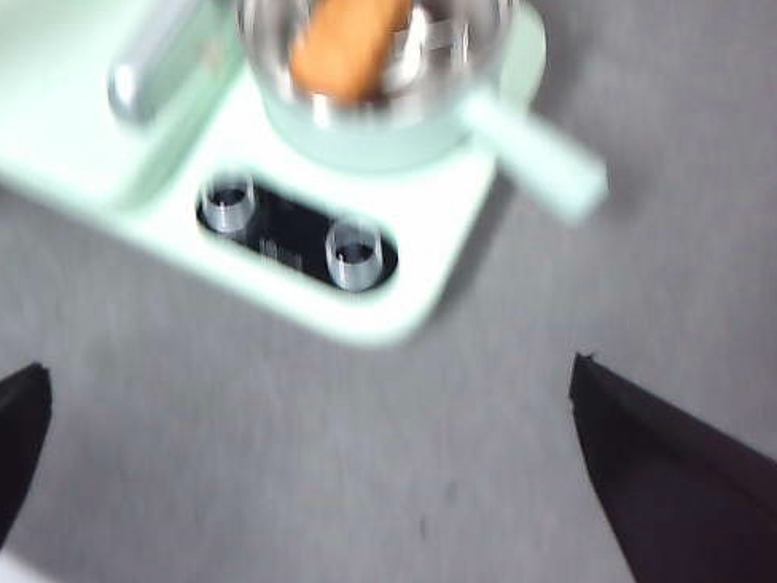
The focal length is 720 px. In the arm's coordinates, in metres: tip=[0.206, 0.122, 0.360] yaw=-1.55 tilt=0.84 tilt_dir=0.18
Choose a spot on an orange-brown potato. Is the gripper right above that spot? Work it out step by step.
Orange-brown potato: at (338, 56)
Going straight down, the gripper lands at: (407, 515)
Offset right in the image ≈ -0.019 m
Offset up in the image ≈ 0.219 m
Image right, in the arm's axes = (cos(yaw), sin(yaw)) = (cos(-1.55), sin(-1.55)) = (0.021, -1.000)
Image up, in the arm's axes = (-sin(yaw), cos(yaw)) = (1.000, 0.021)
Move = offset right × image right + offset up × image up = -0.019 × (0.021, -1.000) + 0.219 × (1.000, 0.021) = (0.219, 0.024) m
Target = tip + move = (0.206, 0.122) + (0.219, 0.024) = (0.425, 0.146) m
Distance to move = √(0.219² + 0.024²) = 0.220 m
Lined up (within 0.02 m)? 0.220 ≥ 0.02, so no
